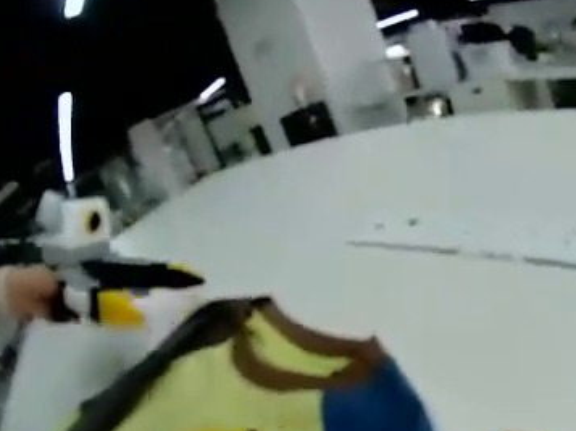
Prompt: the depth at the surface at (391, 134)?
Response: approximately 85.1 cm

Prompt: the depth at the surface at (429, 420)?
Response: approximately 12.3 cm

Prompt: the depth at the surface at (417, 236)?
Response: approximately 29.8 cm

Prompt: the depth at the surface at (344, 46)?
Response: approximately 270.0 cm

Prompt: the depth at the surface at (339, 75)?
Response: approximately 267.4 cm

Prompt: the depth at the surface at (154, 378)?
Response: approximately 25.4 cm

Prompt: Let me check the distance from the surface at (339, 75) to the surface at (549, 75).
Response: approximately 163.9 cm

Prompt: what's the real distance the surface at (154, 378) to the surface at (391, 134)
Response: approximately 79.3 cm

